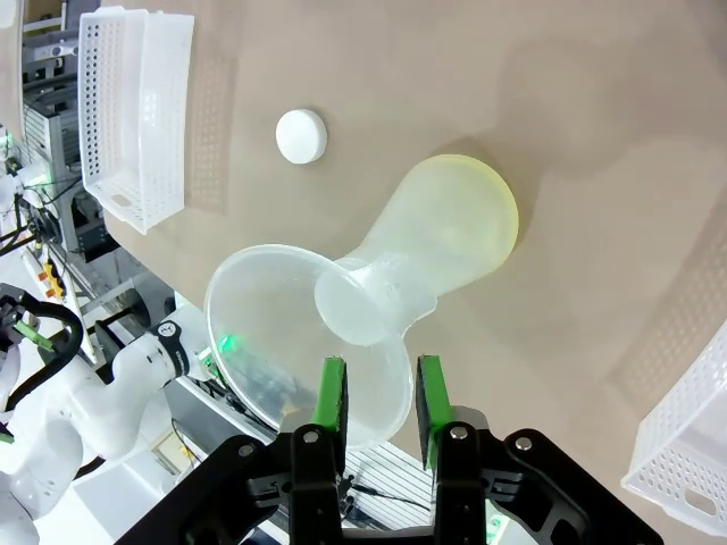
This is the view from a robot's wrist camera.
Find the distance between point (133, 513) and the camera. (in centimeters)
102.8 cm
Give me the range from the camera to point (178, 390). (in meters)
1.037 m
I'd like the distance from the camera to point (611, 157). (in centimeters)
25.2 cm
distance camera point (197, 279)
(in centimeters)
59.6 cm
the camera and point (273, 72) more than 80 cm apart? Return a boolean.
false
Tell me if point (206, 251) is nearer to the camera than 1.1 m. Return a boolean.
true
